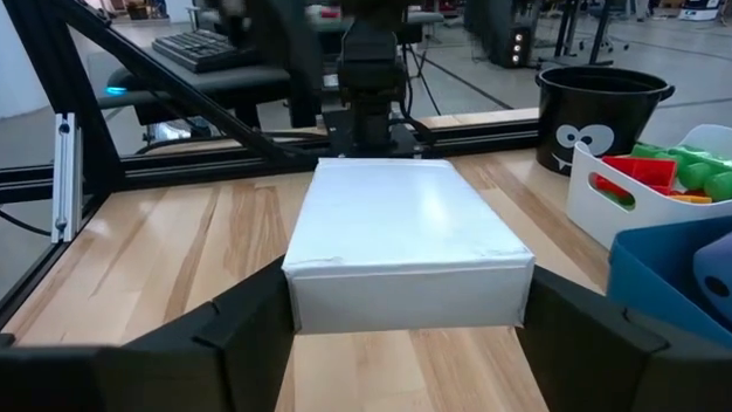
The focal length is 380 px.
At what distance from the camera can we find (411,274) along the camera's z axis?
3.43 inches

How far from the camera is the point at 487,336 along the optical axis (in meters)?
0.289

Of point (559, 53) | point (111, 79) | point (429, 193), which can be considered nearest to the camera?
point (429, 193)

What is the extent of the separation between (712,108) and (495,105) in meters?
1.708

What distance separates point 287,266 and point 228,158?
1.599 feet

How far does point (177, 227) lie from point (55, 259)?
0.370 ft

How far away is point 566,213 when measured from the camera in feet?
1.395

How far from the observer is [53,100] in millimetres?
433

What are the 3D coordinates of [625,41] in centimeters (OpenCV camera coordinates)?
(349.6, -221.6, 508.5)

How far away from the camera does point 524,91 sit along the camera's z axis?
353.8 cm

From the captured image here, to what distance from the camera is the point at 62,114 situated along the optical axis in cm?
43.9

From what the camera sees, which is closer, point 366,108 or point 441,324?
point 441,324

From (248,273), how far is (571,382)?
1.050 ft

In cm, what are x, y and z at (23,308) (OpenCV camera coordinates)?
(-28.9, 8.7, 32.4)

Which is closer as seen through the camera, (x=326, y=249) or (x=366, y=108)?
(x=326, y=249)

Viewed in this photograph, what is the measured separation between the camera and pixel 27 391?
37mm

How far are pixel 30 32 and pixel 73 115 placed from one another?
3.42 inches

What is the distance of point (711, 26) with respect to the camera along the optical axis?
5.315 m

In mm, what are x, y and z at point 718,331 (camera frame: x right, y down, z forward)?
(194, 69, 207)

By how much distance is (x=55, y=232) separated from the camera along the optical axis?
0.408m

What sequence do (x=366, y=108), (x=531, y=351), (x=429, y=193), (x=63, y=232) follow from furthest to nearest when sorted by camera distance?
(x=366, y=108) → (x=63, y=232) → (x=429, y=193) → (x=531, y=351)

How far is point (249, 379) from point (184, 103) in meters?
0.468

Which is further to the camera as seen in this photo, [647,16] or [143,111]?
[647,16]
